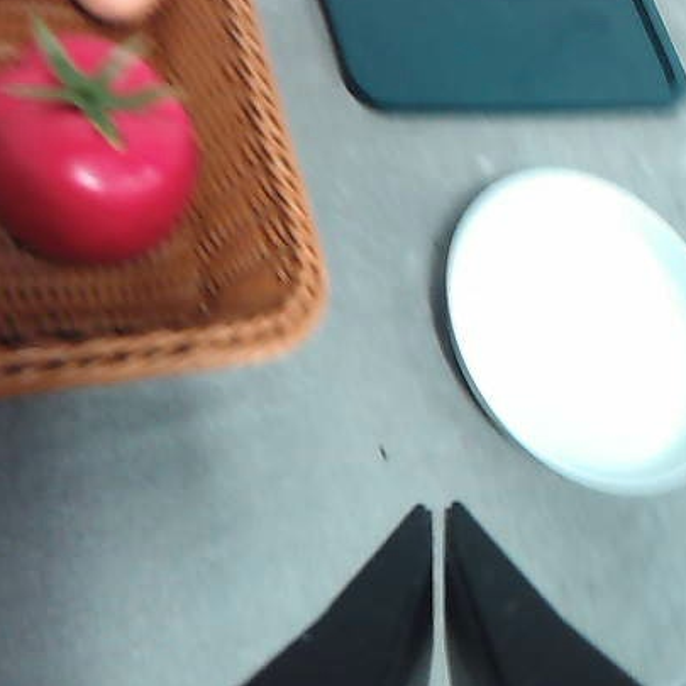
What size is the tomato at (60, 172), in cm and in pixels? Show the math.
Real span ≈ 7.7 cm
Opposite edges: (8, 228), (156, 71)
Span in the image = √((156 − 8)² + (228 − 71)²) = 216 px
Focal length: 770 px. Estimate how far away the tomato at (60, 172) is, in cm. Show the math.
Distance = focal length × real span / span in the image = 770 × 7.7 / 216 = 27.4 cm
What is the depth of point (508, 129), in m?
0.471
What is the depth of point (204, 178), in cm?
34.0
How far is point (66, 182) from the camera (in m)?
0.258
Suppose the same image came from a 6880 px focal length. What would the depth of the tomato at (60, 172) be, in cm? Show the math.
Distance = focal length × real span / span in the image = 6880 × 7.7 / 216 = 245.3 cm
